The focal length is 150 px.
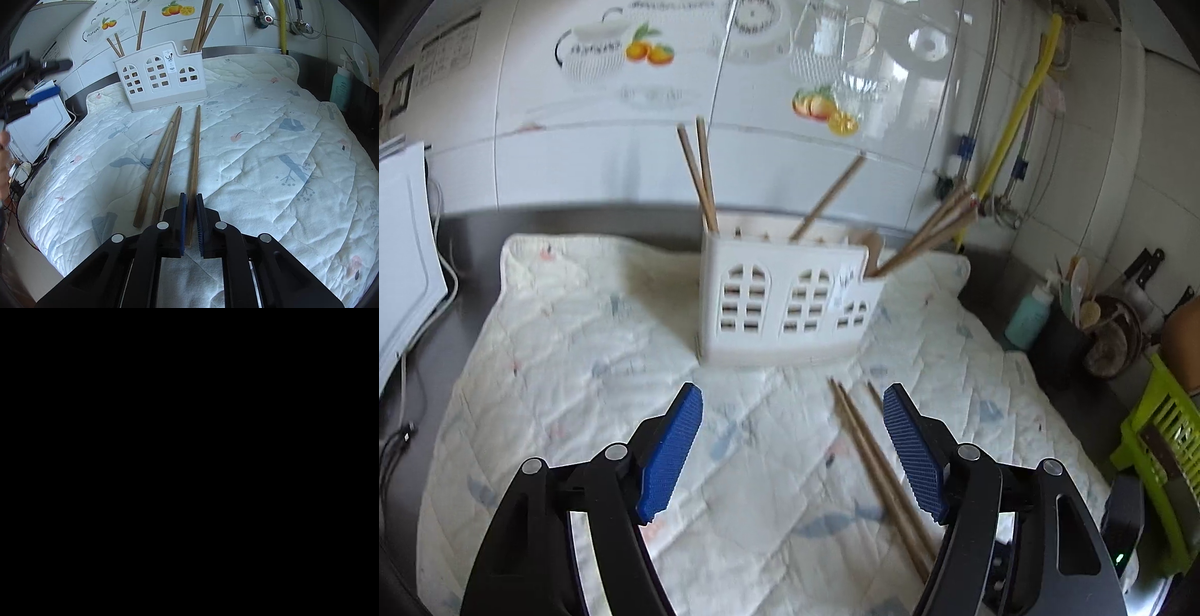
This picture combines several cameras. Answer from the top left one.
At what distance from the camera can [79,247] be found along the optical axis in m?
0.104

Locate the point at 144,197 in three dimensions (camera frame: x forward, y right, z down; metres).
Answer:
(0.139, -0.045, 0.037)

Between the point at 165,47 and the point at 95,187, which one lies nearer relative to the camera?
the point at 95,187

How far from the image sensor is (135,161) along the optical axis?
0.187m

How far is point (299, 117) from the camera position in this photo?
187mm

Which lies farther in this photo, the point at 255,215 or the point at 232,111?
the point at 232,111

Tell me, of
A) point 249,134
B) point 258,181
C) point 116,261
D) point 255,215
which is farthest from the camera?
point 249,134

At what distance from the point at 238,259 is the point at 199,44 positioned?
1.041 feet

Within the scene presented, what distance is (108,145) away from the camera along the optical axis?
0.239m

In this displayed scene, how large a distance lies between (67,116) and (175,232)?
0.729 metres

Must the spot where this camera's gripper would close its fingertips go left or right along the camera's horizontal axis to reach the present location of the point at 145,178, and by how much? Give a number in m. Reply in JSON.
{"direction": "left", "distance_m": 0.052}

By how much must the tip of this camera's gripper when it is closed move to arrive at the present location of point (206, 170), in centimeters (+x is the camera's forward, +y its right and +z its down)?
(2.3, 1.7, -2.7)

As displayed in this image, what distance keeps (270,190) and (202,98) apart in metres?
0.251

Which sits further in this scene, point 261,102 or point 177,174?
point 261,102

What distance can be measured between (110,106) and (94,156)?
31.5cm

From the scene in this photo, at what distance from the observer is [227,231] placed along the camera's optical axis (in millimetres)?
74

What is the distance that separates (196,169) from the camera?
0.153 m

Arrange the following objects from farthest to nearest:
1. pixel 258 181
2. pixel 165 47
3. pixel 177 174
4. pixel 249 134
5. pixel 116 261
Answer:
pixel 165 47 → pixel 249 134 → pixel 177 174 → pixel 258 181 → pixel 116 261

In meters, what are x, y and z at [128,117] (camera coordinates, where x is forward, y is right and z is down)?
(0.313, -0.143, -0.104)

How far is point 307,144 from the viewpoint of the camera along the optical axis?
144 millimetres

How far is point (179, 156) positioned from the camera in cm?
17.5

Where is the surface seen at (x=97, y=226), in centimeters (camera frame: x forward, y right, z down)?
(12.3, -9.9, 7.1)

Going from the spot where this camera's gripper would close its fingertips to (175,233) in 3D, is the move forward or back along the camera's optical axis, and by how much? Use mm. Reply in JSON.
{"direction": "back", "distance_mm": 54}

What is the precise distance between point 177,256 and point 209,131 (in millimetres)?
170

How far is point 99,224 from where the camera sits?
125 mm

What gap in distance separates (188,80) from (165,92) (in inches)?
2.27

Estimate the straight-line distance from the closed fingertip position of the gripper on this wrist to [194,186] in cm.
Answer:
1.5
